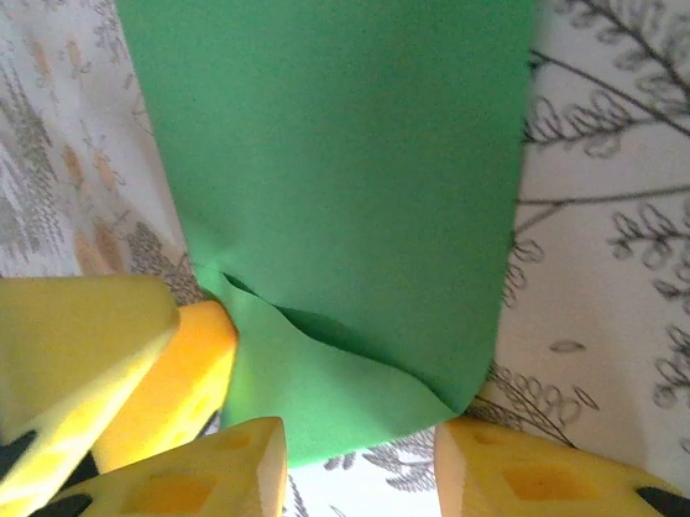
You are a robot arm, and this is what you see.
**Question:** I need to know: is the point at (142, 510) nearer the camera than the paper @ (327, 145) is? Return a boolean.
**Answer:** True

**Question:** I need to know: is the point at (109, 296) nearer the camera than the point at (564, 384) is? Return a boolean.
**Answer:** False

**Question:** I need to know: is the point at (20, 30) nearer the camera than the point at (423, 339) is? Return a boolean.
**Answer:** False

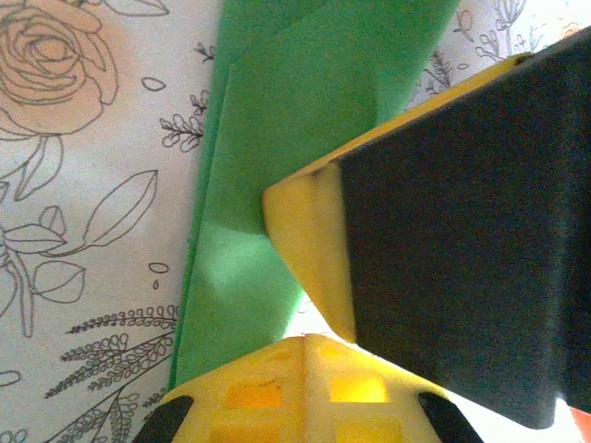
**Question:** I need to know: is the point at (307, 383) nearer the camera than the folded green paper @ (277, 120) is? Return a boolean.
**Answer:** True

